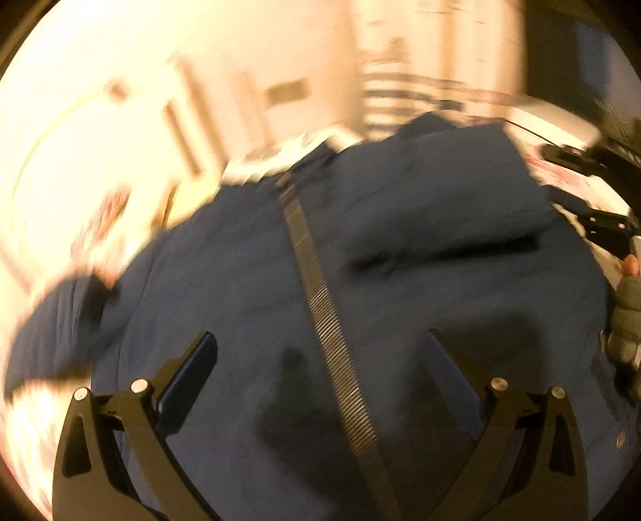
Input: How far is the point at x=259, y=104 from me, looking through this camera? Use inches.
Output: about 32 inches
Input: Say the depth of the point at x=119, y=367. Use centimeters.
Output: about 16 centimeters
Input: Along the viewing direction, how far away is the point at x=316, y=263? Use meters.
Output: about 0.19 meters
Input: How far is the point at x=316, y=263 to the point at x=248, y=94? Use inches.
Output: about 36 inches
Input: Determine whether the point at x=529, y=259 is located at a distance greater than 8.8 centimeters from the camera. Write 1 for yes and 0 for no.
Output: 1
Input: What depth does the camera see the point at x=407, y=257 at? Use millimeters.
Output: about 163 millimeters
